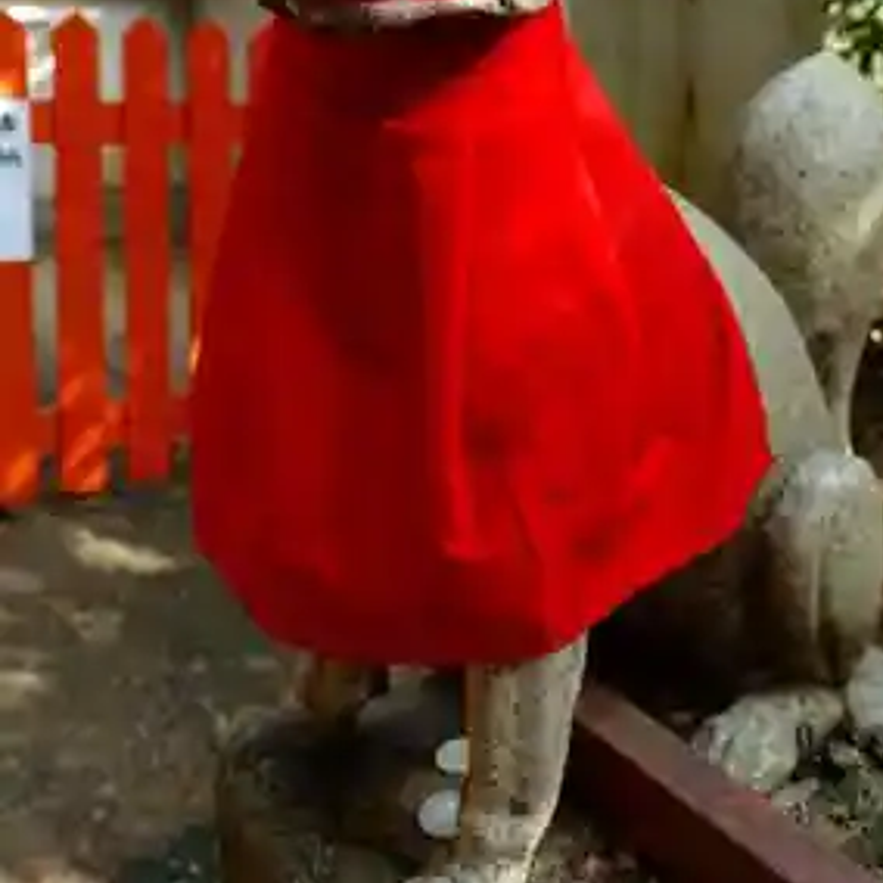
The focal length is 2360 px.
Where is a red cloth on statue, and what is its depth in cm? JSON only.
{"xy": [455, 355], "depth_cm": 144.7}
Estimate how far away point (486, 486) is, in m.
1.47
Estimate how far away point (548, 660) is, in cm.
153.2
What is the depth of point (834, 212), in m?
1.85
